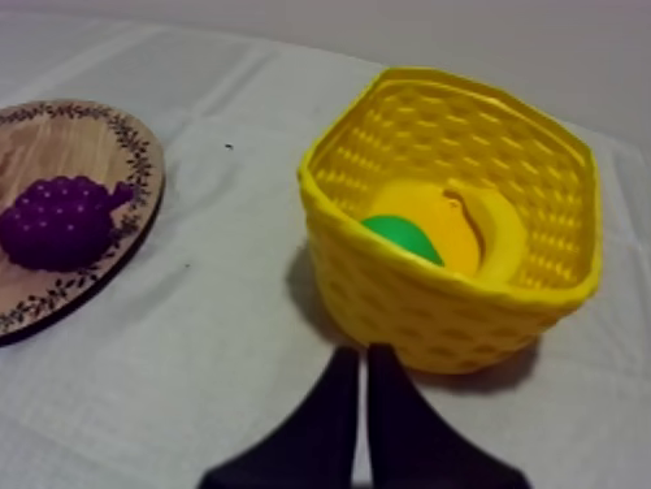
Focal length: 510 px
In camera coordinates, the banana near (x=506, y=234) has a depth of 36 centimeters.
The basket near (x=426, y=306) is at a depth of 24 centimeters.
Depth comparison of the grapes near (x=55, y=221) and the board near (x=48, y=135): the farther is the board.
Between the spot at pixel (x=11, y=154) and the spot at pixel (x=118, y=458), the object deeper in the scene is the spot at pixel (x=11, y=154).
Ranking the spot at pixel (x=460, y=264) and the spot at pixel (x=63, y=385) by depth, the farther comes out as the spot at pixel (x=460, y=264).
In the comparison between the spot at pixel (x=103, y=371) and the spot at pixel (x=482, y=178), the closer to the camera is the spot at pixel (x=103, y=371).
